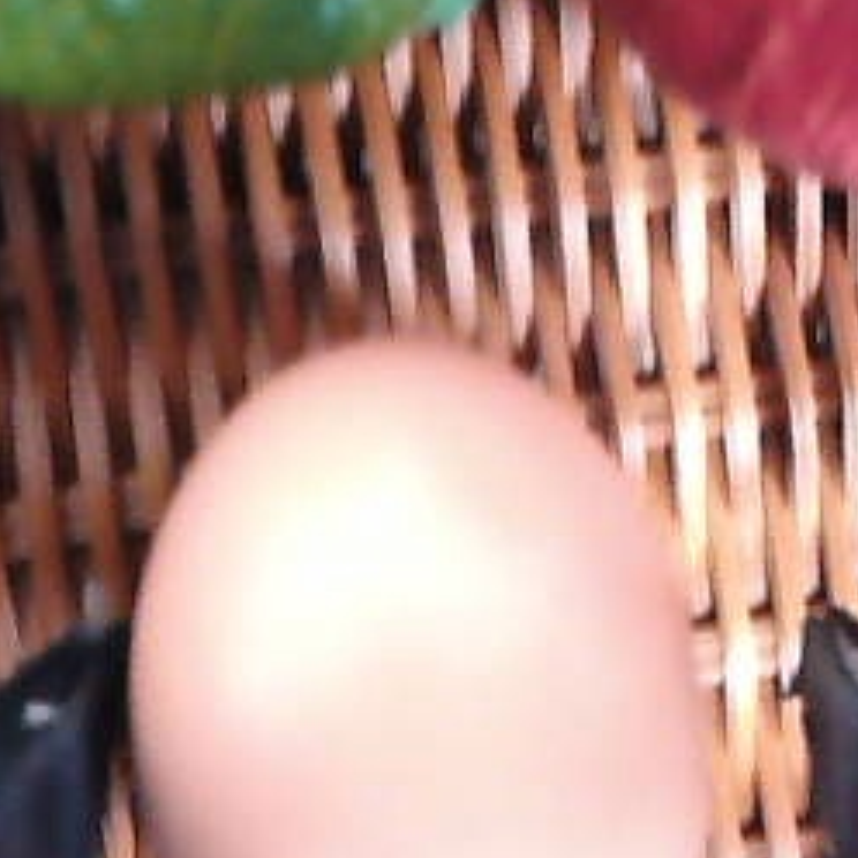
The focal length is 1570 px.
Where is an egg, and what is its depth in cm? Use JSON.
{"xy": [423, 728], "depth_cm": 10.4}
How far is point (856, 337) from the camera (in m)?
0.14
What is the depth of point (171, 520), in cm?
11.4
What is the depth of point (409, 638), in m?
0.10
